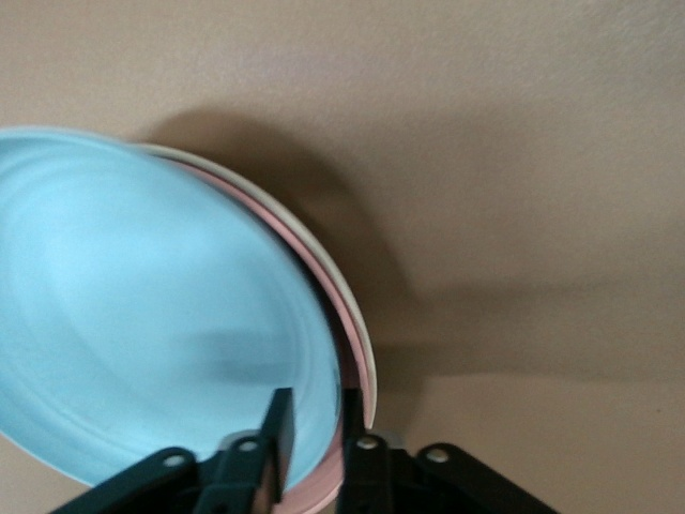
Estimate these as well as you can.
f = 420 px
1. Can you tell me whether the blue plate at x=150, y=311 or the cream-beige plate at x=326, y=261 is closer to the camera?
cream-beige plate
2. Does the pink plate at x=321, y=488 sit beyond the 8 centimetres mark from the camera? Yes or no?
yes
